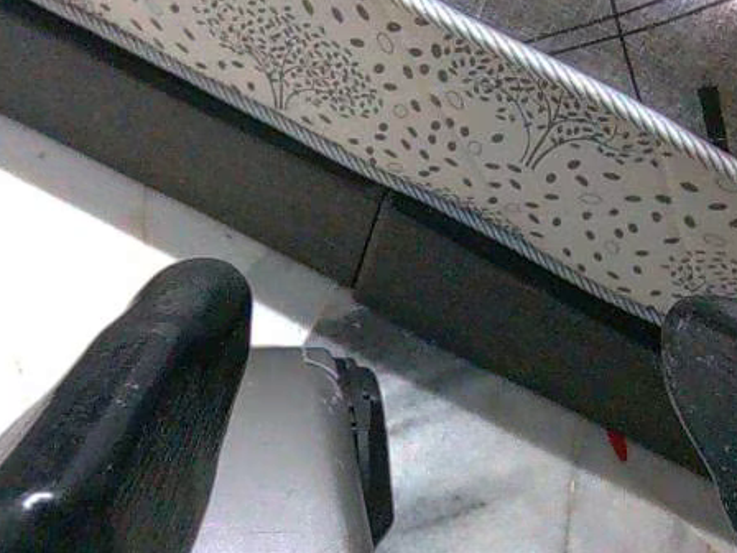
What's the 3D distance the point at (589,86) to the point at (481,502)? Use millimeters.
373
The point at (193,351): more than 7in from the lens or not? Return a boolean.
false
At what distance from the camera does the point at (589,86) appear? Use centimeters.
26.8
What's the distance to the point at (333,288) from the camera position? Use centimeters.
56.9
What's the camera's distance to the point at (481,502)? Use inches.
21.0
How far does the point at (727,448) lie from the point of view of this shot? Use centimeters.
8.1
